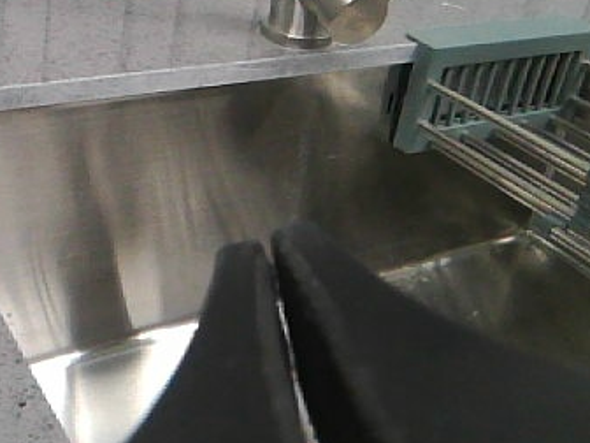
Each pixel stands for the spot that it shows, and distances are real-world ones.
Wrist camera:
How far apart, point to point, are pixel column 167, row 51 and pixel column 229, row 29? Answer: approximately 7.2 cm
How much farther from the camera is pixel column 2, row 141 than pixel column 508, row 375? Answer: approximately 40.3 cm
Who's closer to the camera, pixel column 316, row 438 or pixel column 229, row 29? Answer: pixel column 316, row 438
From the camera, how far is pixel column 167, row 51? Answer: approximately 54.9 cm
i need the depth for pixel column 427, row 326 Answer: approximately 9.0 cm
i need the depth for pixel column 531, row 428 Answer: approximately 6.6 cm
